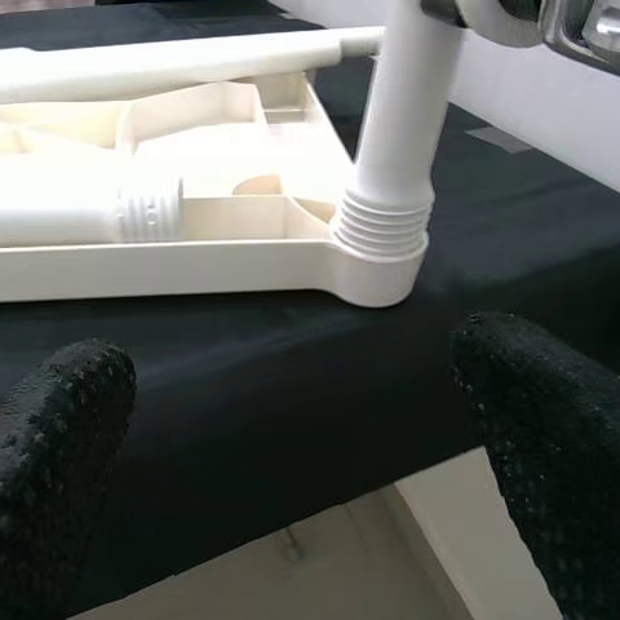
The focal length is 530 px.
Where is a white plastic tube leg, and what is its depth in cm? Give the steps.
Location: (381, 220)
Opposite edges: (364, 122), (438, 135)
Span in the image = sqrt((438 - 364)**2 + (135 - 122)**2) = 75 px
Real span ~ 3.2 cm
Distance from the camera = focal length * real span / span in the image = 530 * 3.2 / 75 = 22.6 cm
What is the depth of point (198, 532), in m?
0.256
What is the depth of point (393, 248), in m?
0.254
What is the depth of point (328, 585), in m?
0.821
